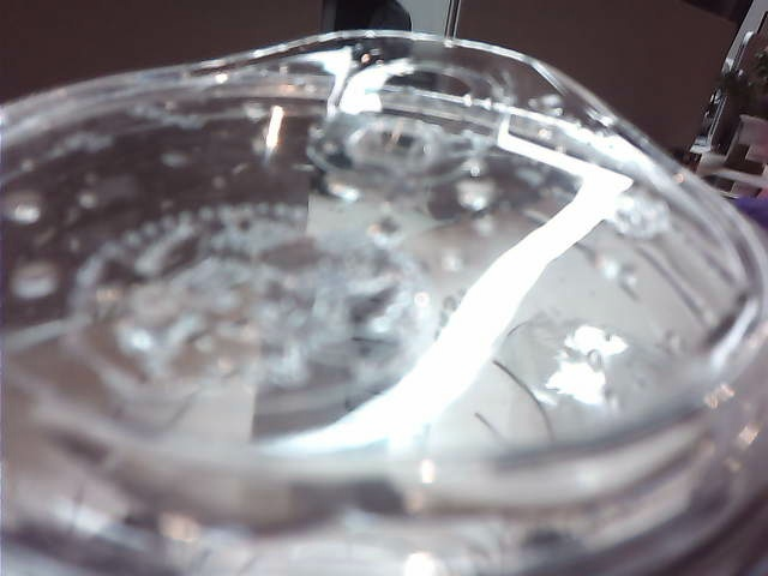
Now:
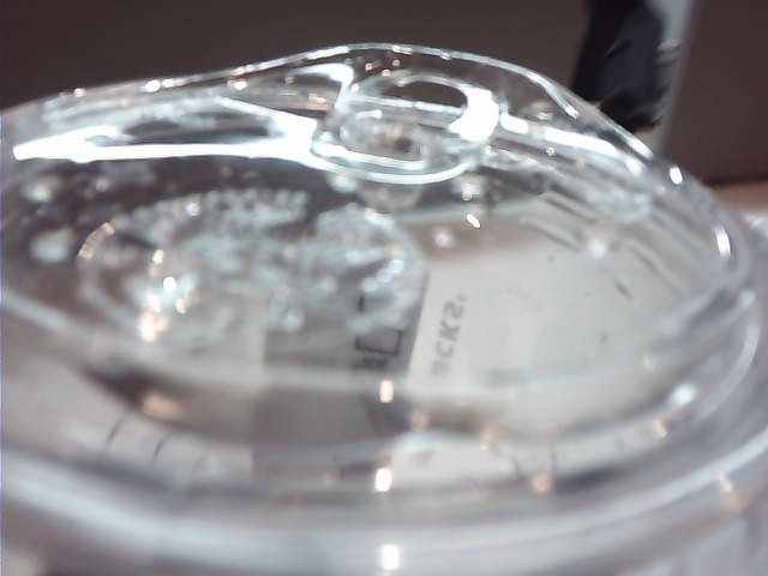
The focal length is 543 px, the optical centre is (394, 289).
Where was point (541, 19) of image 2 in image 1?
out of view
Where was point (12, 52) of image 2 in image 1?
out of view
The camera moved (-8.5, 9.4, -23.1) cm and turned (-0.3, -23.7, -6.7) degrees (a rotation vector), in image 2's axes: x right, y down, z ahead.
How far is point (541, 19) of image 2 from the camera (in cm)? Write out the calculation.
Same point in image 1: out of view, so can't triangulate
Depth ≈ 61.7 cm
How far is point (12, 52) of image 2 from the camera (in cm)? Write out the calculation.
Same point in image 1: out of view, so can't triangulate
Depth ≈ 45.0 cm
